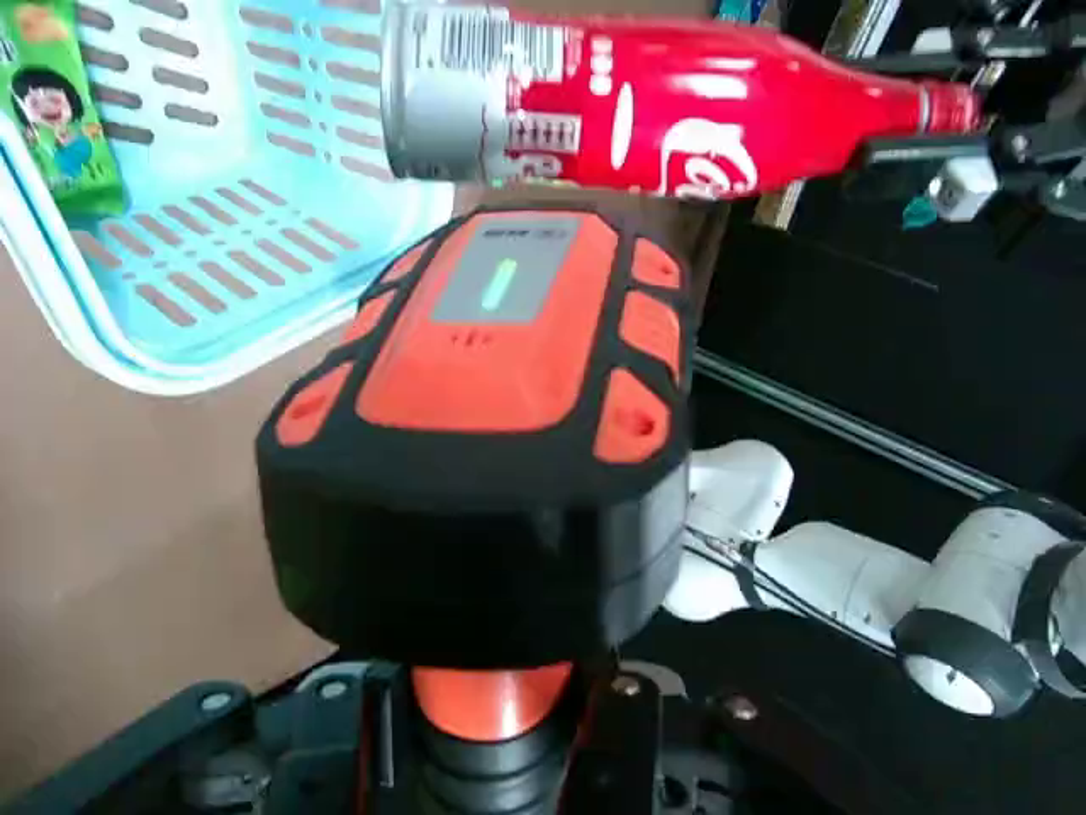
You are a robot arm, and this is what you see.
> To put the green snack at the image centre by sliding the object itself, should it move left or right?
Right
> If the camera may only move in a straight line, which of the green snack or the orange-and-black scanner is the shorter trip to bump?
The orange-and-black scanner
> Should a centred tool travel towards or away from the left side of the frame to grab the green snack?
Towards
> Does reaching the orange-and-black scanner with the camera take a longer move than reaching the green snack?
No
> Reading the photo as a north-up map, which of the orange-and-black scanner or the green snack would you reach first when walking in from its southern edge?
The orange-and-black scanner
